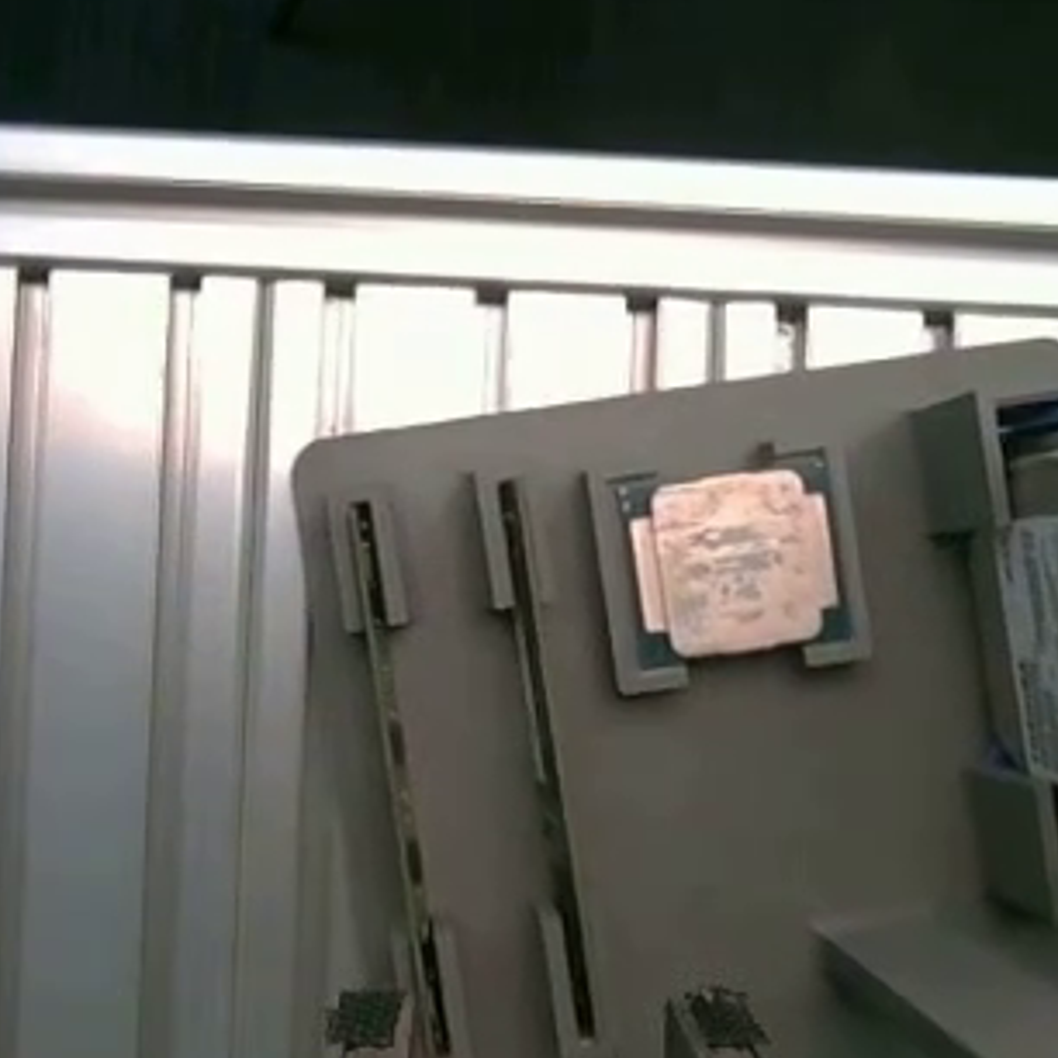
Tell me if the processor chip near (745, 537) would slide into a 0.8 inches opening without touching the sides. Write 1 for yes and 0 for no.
0
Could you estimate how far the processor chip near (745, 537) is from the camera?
About 0.337 meters.
